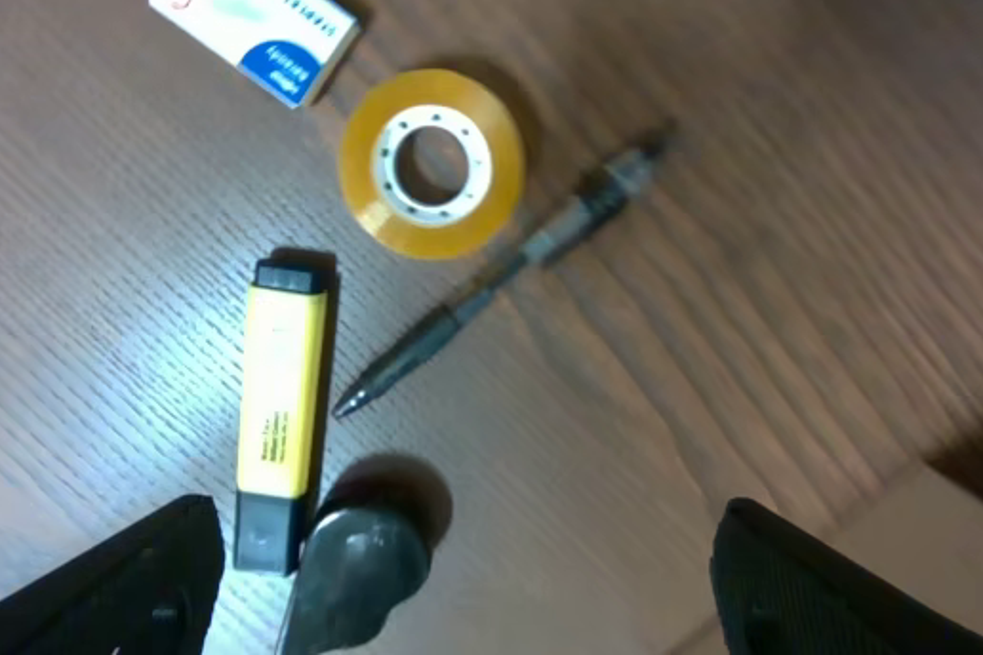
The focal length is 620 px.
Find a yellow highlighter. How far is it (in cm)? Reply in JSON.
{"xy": [286, 313], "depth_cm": 20.3}
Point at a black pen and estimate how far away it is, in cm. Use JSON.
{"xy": [620, 179], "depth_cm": 19.7}
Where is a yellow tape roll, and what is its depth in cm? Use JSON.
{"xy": [425, 99], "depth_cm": 18.1}
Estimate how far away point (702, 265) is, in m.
0.209
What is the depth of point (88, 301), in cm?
21.8
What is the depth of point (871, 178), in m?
0.200
